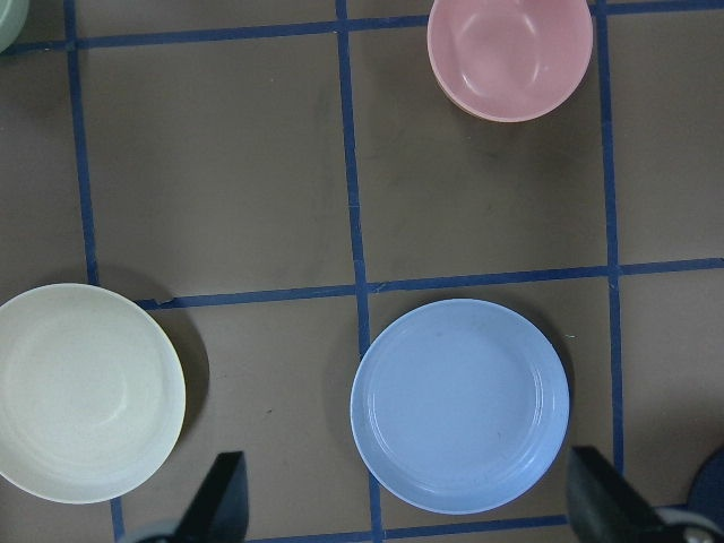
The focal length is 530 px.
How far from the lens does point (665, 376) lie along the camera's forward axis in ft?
1.651

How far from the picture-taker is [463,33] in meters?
0.471

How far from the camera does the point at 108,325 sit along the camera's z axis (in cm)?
47.9

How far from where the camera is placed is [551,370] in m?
0.489

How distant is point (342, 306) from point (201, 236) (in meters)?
0.145

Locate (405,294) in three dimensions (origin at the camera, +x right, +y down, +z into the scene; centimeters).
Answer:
(3.9, 2.2, 49.5)

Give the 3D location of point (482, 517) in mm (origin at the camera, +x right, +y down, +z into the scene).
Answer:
(115, 239, 510)

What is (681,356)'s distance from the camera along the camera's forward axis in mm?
502

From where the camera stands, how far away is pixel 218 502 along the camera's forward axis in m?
0.118

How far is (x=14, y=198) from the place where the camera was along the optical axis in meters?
0.482

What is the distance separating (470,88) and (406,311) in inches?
8.30

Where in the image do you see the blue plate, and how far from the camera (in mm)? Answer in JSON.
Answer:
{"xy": [460, 404], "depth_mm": 499}

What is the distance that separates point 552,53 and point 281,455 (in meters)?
0.442

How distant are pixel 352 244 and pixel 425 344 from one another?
11.6cm

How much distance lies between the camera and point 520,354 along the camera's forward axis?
494mm
